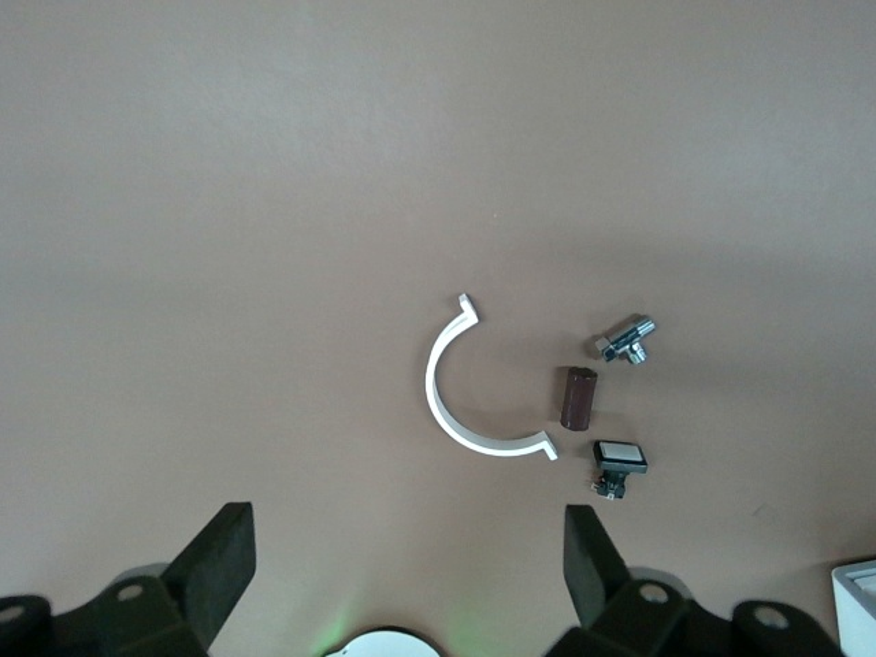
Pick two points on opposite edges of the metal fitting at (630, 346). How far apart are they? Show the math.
Real span ≈ 4.1 cm
Edge pixels: (621, 328), (639, 363)
Span in the image = √((639 − 621)² + (363 − 328)²) = 39 px
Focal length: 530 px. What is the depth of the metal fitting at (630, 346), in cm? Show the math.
Depth = focal length × real span ÷ span in the image = 530 × 4.1 ÷ 39 = 55.7 cm
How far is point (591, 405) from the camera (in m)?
0.565
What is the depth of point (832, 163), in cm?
48.1
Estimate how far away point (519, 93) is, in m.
0.481
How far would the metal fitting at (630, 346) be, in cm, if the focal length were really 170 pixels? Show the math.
Depth = focal length × real span ÷ span in the image = 170 × 4.1 ÷ 39 = 17.9 cm
